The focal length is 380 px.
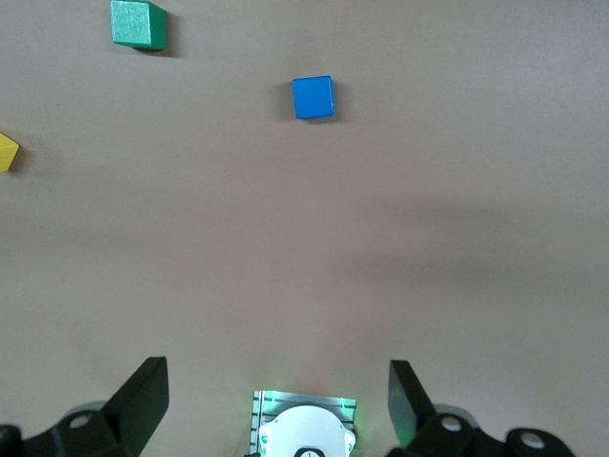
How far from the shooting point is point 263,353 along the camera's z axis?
678mm

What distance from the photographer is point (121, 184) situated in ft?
1.905

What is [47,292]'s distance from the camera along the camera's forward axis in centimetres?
64.7

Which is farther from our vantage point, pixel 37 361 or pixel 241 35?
pixel 37 361

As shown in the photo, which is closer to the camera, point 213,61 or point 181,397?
point 213,61

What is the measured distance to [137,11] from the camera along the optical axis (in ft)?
1.496

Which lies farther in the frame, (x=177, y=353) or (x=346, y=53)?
(x=177, y=353)

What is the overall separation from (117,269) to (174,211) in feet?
0.488

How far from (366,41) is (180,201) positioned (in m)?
0.356

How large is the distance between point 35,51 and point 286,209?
41.1 centimetres

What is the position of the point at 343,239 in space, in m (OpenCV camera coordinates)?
(0.062, 0.017, 0.601)

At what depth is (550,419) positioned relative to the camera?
0.713 m

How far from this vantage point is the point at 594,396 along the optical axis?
692 mm

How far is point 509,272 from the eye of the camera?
0.614 metres

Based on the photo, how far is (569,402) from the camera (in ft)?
2.292

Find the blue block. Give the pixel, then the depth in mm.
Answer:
[312,96], 486 mm

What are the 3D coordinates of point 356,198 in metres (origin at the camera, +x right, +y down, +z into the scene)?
(0.079, -0.046, 0.579)

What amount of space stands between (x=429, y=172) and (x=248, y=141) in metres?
0.272
